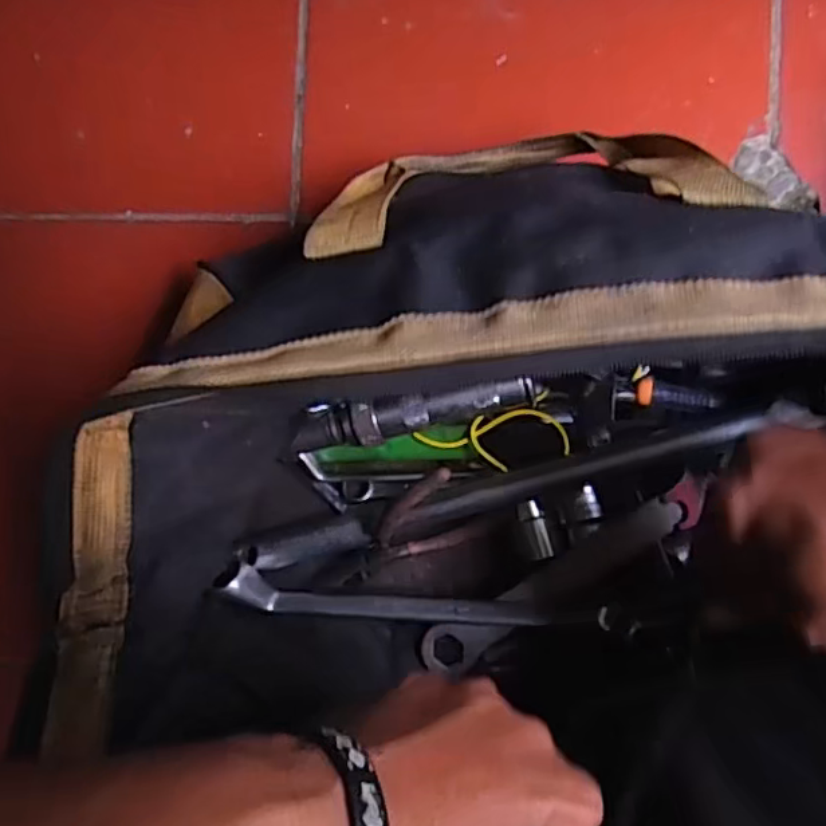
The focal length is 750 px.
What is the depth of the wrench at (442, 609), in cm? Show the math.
Edges: (220, 578), (611, 628)
Actual size parallel to the image plane ~ 22.9 cm
Size in pixels = sqrt((611 - 220)**2 + (628 - 578)**2) = 394 px
Depth = focal length * actual size / size in pixels = 750 * 22.9 / 394 = 43.6 cm
